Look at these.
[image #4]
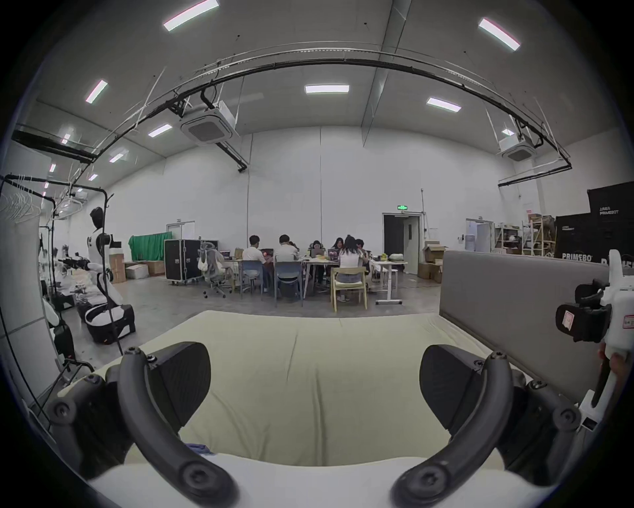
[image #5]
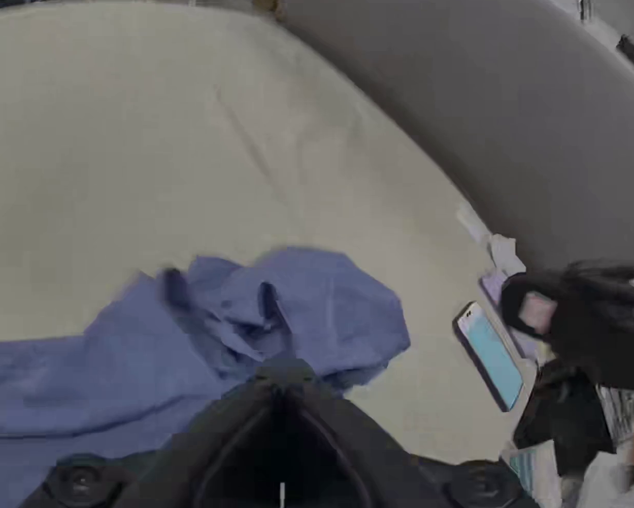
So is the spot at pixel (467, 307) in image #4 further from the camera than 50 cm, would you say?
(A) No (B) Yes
(B)
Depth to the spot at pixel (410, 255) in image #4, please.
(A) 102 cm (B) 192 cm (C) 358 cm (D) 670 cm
(D)
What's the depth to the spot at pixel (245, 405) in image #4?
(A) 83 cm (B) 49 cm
(B)
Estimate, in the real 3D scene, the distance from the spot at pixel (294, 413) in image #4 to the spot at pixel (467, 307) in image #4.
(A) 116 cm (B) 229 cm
(A)
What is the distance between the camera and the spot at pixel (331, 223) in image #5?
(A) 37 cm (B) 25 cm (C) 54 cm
(A)
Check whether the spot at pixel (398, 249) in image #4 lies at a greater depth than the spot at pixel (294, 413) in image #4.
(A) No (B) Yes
(B)
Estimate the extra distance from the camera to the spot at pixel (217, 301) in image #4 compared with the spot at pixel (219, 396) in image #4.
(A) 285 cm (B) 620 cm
(A)
